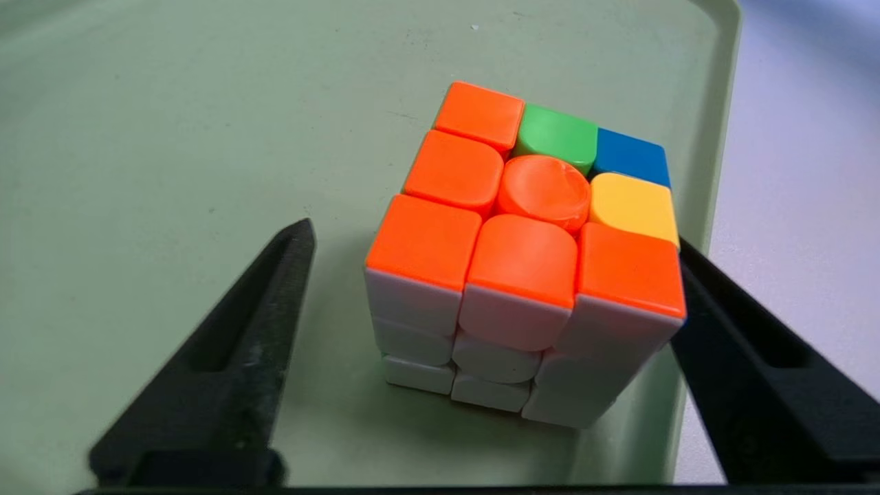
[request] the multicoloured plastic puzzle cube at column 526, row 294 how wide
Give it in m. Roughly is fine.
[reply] ~0.06 metres
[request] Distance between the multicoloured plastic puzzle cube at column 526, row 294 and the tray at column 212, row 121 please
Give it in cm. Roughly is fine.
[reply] ~14 centimetres
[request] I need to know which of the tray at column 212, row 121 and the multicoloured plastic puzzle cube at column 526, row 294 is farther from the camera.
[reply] the tray
